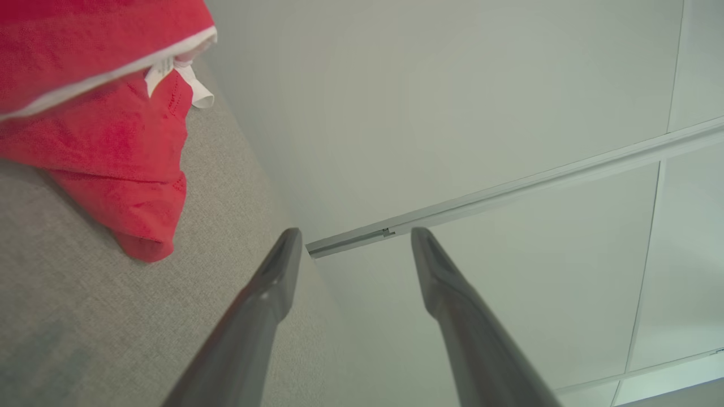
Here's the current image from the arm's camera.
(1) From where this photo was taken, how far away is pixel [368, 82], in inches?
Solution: Approx. 19.8 inches.
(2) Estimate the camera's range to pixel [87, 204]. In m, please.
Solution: Approx. 0.142 metres.
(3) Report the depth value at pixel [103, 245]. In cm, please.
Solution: Approx. 15.5 centimetres.
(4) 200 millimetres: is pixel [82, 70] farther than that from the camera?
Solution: Nope.
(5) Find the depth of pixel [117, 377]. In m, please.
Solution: Approx. 0.140 metres.
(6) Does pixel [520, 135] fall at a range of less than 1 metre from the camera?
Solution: Yep.
